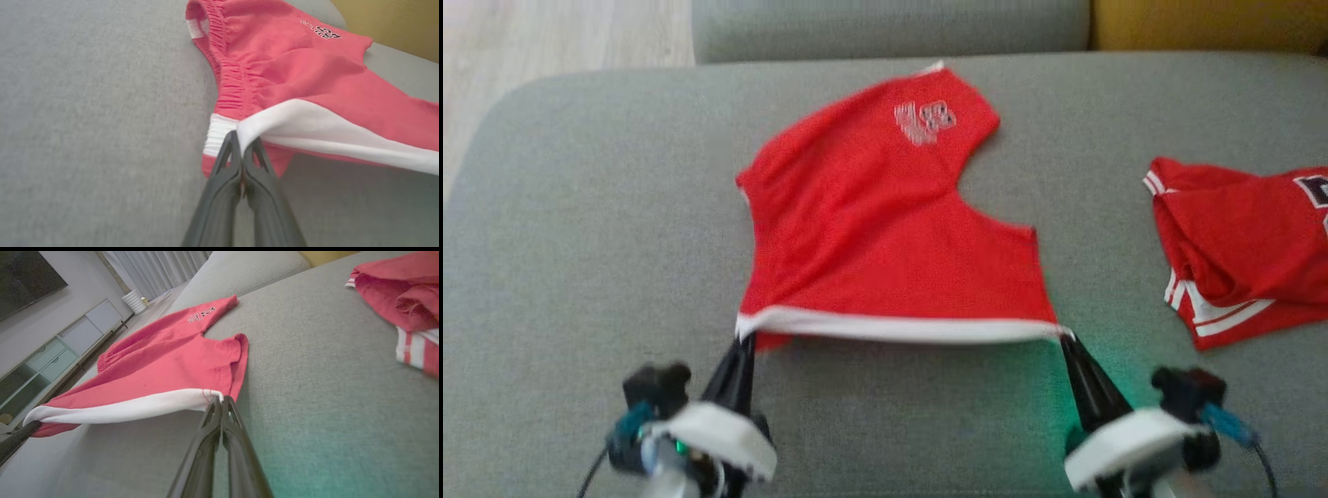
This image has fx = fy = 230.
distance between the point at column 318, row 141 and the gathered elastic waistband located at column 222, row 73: 97 millimeters
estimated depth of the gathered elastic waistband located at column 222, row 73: 182 millimeters
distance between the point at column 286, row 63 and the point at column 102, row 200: 169 millimeters
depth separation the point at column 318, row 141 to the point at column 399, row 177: 70 millimeters
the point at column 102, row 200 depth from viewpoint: 129 millimeters
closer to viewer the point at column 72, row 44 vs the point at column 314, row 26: the point at column 72, row 44
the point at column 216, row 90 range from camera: 198 millimeters
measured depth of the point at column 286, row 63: 201 millimeters
